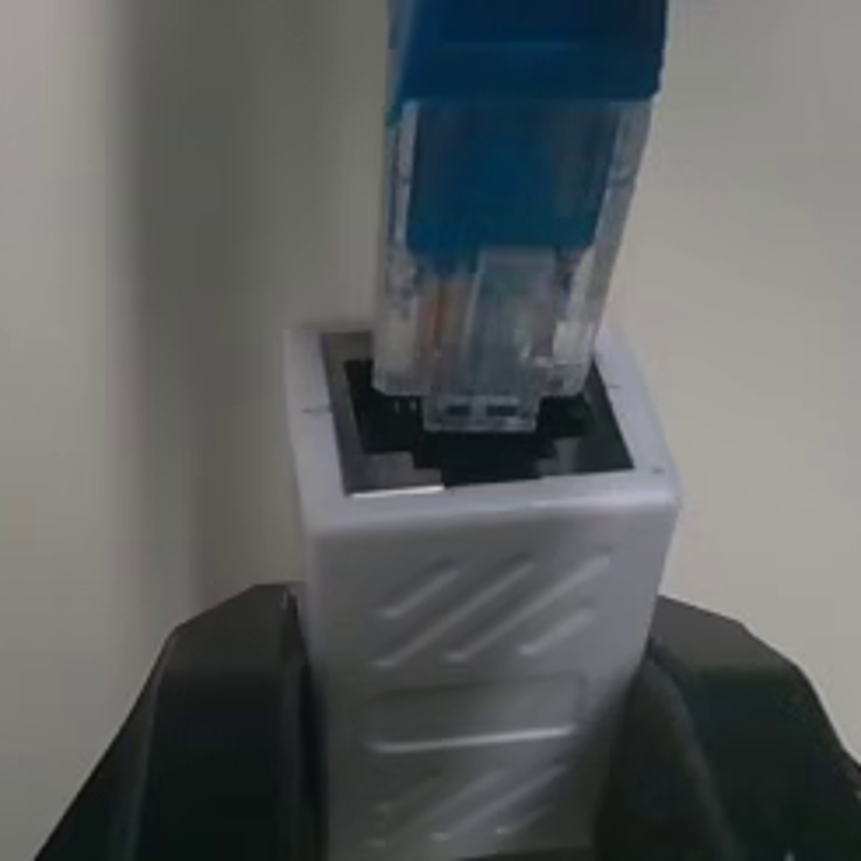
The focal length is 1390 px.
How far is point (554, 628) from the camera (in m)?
0.08
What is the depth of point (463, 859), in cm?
9.6
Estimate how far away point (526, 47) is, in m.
0.06
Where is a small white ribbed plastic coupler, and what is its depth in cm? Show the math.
Position in the image: (477, 642)
Edge pixels: (303, 601), (659, 577)
Size in the image = sqrt((659 - 303)^2 + (601 - 577)^2) = 357 px
True size ≈ 2.0 cm
Distance = focal length * true size / size in the image = 1390 * 2.0 / 357 = 7.8 cm
